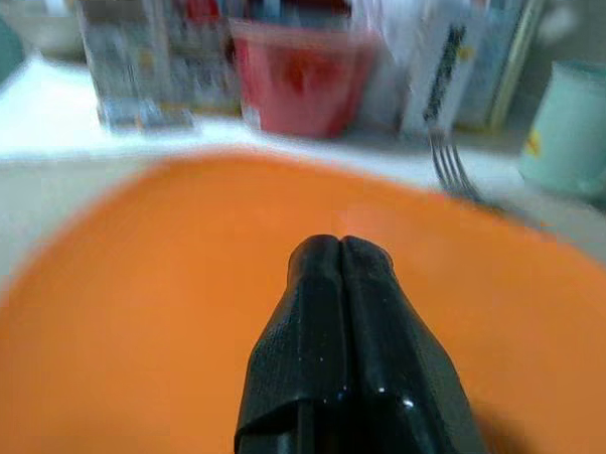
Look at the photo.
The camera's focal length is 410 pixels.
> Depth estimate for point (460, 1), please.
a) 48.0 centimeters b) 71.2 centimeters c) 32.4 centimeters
c)
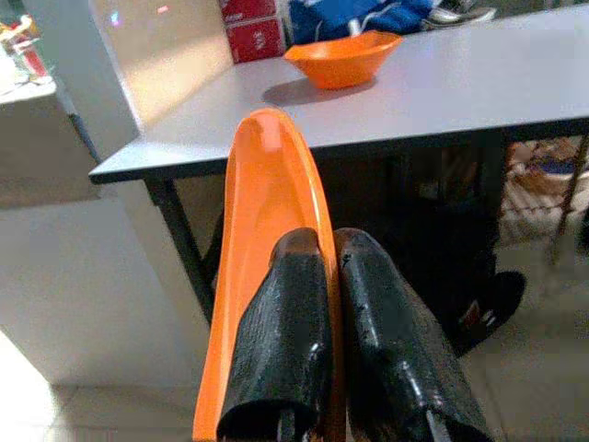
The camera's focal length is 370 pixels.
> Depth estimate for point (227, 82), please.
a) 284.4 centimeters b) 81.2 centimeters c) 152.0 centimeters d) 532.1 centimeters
b)
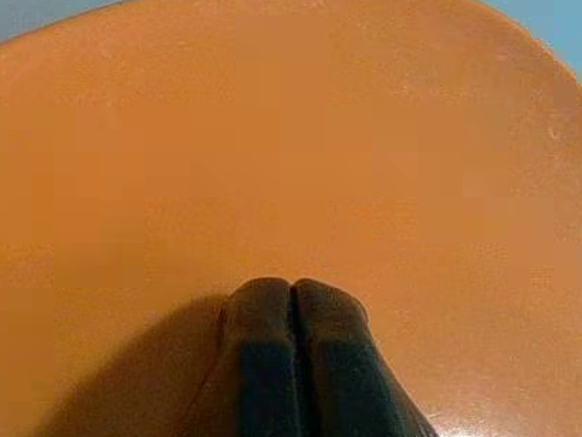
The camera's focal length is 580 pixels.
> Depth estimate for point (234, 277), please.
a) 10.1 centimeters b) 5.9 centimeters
a)
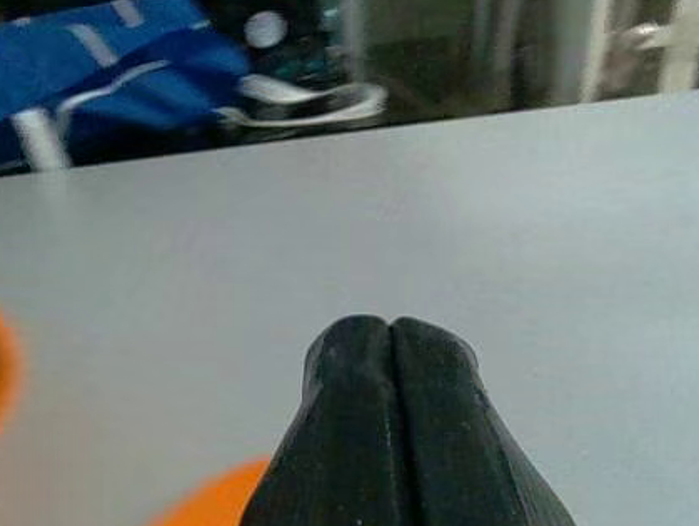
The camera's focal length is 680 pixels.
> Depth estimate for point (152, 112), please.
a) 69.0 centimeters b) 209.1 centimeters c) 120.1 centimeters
a)
